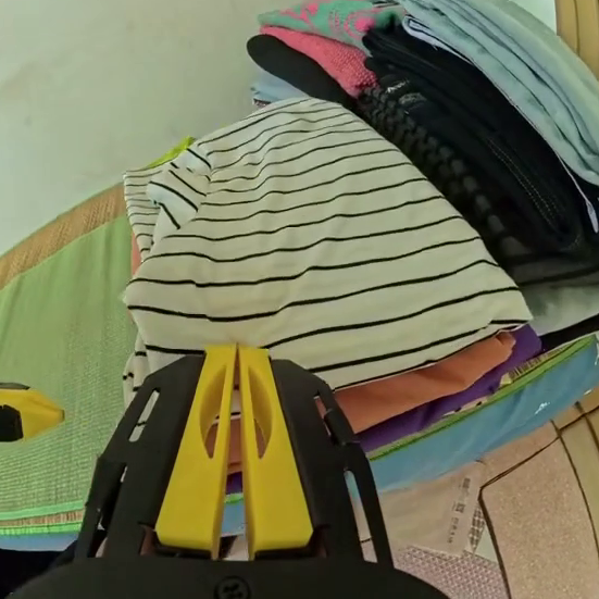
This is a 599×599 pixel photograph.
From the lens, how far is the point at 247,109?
0.825 m

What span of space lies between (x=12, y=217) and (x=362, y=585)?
48.63 inches

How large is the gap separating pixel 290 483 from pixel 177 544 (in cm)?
3.0

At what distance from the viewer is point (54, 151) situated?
2.176ft

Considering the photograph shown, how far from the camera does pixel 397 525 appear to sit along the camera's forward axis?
672 mm

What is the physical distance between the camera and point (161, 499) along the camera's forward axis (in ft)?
0.174

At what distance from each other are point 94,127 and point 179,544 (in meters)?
0.996

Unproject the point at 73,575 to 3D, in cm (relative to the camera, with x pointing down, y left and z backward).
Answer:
(4.8, 3.8, -2.8)

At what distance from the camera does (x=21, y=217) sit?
743 mm

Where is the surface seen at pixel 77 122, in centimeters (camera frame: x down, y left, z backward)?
(-53.7, 57.5, -64.0)

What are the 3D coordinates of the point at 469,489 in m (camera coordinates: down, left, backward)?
(0.516, -0.533, -0.721)

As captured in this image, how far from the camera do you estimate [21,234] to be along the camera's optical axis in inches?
30.69

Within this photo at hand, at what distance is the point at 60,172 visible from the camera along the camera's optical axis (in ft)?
2.355

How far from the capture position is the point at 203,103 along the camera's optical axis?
2.498 ft

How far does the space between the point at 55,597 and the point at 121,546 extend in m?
0.018

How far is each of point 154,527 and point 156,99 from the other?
0.957 meters

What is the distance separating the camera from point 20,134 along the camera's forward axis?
1.864 ft
